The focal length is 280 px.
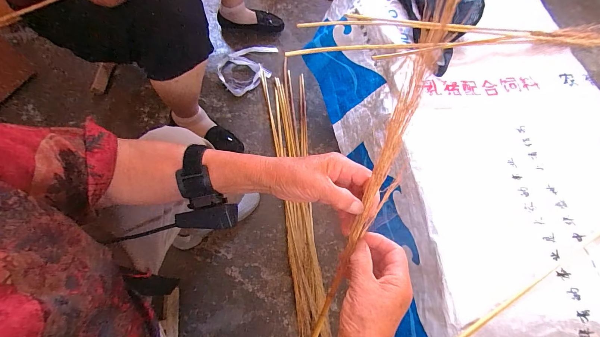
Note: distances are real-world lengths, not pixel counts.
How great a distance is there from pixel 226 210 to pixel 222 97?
68.3 centimetres

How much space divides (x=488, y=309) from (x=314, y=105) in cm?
69.8

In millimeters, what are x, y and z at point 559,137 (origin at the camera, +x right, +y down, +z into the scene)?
(512, -61, 561)

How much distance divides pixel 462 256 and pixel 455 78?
15.02 inches

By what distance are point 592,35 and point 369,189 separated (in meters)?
0.767

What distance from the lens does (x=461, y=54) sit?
63.9 centimetres

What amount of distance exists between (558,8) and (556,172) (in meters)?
1.081

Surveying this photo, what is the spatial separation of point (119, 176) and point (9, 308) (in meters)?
0.153

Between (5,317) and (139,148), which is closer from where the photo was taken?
(5,317)

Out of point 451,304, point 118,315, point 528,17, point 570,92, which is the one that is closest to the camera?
point 118,315

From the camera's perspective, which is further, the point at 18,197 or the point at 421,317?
the point at 421,317

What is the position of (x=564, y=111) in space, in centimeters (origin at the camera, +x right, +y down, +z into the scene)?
(54.4, -11.8, 58.6)

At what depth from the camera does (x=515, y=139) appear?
561 millimetres

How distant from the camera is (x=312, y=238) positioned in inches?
28.34

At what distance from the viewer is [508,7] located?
0.814 metres

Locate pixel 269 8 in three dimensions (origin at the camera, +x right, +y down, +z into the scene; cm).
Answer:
(-12.1, -64.0, 113.8)

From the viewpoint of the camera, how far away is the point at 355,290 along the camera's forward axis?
26.5 centimetres

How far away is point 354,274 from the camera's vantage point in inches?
10.89

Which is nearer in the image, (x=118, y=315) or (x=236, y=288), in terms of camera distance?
(x=118, y=315)

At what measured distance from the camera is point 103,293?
25.6 centimetres

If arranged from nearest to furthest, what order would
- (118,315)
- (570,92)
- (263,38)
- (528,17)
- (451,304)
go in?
1. (118,315)
2. (451,304)
3. (570,92)
4. (528,17)
5. (263,38)

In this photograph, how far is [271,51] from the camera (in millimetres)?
1018

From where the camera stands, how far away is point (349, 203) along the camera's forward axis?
11.50 inches
